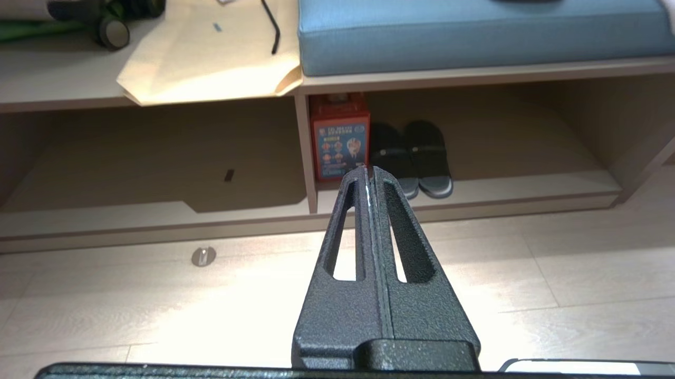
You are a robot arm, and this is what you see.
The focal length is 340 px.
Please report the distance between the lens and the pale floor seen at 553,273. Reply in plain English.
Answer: Around 31.7 inches.
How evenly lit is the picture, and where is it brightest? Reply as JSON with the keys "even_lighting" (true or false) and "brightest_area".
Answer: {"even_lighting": false, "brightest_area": "the floor near the bottom"}
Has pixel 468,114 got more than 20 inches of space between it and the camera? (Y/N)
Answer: Y
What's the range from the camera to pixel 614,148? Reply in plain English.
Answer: Roughly 34.7 inches.
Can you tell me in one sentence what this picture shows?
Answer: A dark gripper points toward a low, open shelf unit that holds a red box and a pair of dark slippers, with a blue cushion and a large envelope-like sheet on top.
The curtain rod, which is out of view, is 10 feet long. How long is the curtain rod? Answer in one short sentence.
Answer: The curtain rod is 10 feet long.
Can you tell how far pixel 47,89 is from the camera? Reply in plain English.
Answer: Depth: 23.3 inches.
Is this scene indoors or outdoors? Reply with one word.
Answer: Indoors
